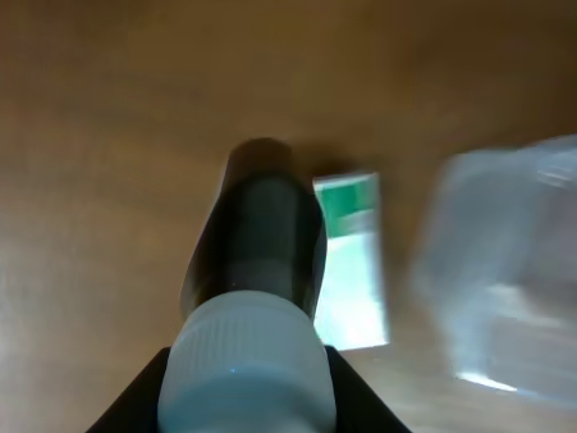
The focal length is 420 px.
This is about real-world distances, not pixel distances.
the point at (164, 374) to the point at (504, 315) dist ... 32.5 cm
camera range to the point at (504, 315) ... 33.6 cm
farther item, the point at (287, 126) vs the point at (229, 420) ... the point at (287, 126)
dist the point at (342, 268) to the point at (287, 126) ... 10.3 cm
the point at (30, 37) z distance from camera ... 25.4 cm
